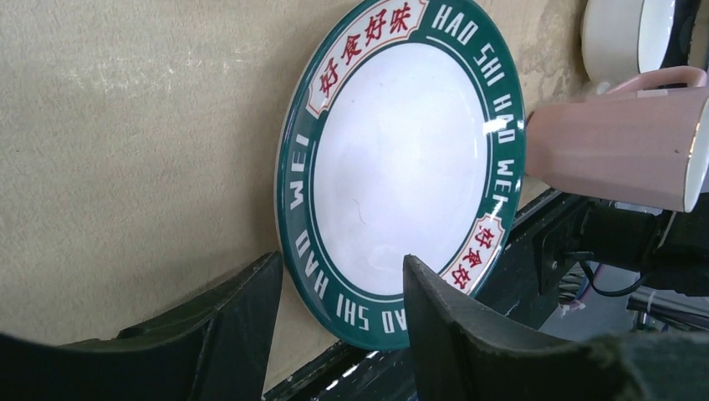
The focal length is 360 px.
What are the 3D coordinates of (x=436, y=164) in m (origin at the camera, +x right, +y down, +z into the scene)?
(0.049, -0.024, 0.229)

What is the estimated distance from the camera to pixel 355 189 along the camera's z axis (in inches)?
7.49

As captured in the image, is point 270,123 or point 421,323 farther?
point 270,123

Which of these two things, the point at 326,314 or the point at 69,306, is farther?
the point at 326,314

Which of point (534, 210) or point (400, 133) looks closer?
point (400, 133)

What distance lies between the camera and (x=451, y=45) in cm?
20.8

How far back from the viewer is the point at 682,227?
1.037 ft

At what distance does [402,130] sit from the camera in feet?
0.672

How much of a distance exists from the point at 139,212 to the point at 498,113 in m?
0.221

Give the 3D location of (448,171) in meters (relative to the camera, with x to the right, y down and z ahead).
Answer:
(0.059, -0.020, 0.237)

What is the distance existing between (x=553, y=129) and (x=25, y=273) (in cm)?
31.6

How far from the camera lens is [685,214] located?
12.66 inches

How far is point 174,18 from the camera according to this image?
128 mm

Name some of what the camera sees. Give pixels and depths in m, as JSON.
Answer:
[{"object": "pink mug", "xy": [619, 142], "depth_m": 0.241}]

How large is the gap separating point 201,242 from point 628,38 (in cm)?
36.0

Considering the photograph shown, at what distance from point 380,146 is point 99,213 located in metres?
0.130

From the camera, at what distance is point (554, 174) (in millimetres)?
283

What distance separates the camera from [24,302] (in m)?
0.115
